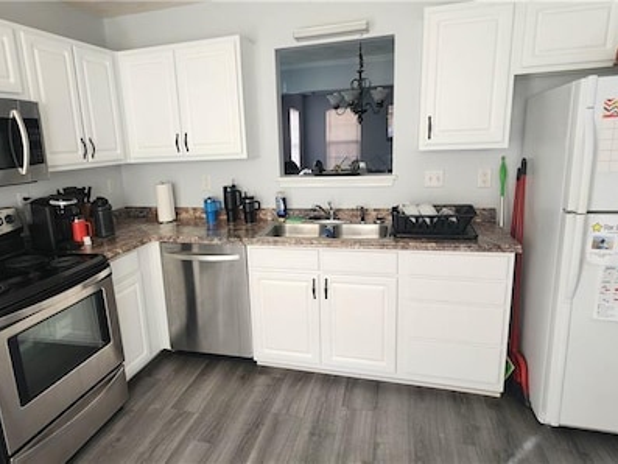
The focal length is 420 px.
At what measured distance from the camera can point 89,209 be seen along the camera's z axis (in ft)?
8.06

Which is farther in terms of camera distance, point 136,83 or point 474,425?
point 136,83

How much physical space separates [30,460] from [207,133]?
1.96 meters

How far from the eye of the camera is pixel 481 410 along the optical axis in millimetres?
2318

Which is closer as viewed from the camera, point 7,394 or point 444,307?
point 7,394

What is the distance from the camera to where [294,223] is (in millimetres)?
2814

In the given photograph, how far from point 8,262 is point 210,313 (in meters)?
1.17

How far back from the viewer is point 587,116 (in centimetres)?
182

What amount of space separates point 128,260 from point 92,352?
23.2 inches

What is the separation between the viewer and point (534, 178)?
7.56 feet

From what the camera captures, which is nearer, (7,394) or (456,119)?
(7,394)

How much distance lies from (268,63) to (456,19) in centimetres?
116

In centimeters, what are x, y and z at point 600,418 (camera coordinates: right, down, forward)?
(133, 86, 209)

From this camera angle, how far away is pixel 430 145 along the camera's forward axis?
95.3 inches

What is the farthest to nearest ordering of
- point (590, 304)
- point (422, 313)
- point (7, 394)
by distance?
point (422, 313)
point (590, 304)
point (7, 394)

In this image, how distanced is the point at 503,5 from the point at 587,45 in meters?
0.43

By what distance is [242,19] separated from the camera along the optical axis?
2748 mm

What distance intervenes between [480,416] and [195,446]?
1.46 meters

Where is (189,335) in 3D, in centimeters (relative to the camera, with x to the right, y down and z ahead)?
(-81, 69, 269)

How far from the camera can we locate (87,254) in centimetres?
205

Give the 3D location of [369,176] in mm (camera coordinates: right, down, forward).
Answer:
(385, -366, 2819)

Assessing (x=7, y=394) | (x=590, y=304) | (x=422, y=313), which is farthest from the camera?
(x=422, y=313)

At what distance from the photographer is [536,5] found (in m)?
2.15
